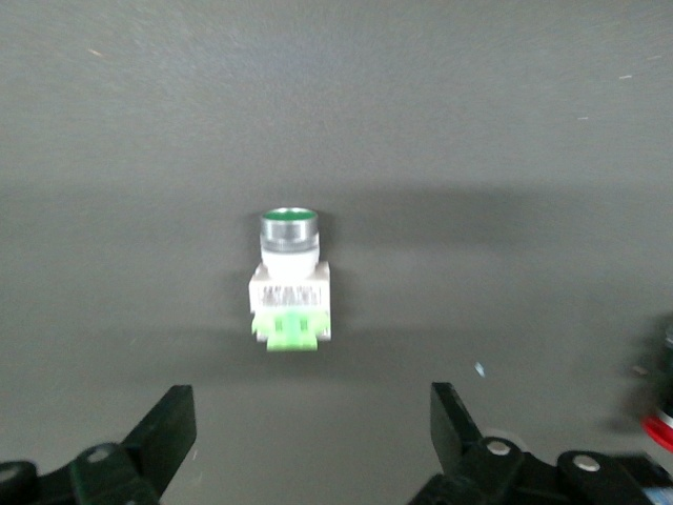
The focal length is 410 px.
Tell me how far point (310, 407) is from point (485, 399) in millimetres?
105

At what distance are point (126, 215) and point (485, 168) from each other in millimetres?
182

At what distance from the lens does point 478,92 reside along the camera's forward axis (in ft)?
0.633

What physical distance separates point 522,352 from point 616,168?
111 mm

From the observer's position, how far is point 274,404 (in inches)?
9.52

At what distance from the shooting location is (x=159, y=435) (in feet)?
0.401

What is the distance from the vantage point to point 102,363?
230 mm

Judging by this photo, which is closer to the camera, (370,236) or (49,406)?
(370,236)

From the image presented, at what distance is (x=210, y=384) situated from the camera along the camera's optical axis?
0.776 ft

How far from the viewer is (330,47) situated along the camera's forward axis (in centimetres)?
18.5

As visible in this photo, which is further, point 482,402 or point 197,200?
point 482,402

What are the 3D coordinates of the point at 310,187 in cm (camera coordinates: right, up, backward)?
(-1.5, 3.5, -20.4)

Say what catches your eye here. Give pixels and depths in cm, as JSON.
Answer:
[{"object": "dark table", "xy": [505, 126], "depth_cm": 19.8}]

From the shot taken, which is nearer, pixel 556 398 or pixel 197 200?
pixel 197 200

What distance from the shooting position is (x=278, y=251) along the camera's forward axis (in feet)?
0.629

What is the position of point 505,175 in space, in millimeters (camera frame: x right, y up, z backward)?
(84, 41, -205)

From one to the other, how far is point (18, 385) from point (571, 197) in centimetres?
32.4

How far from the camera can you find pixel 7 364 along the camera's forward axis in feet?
0.750
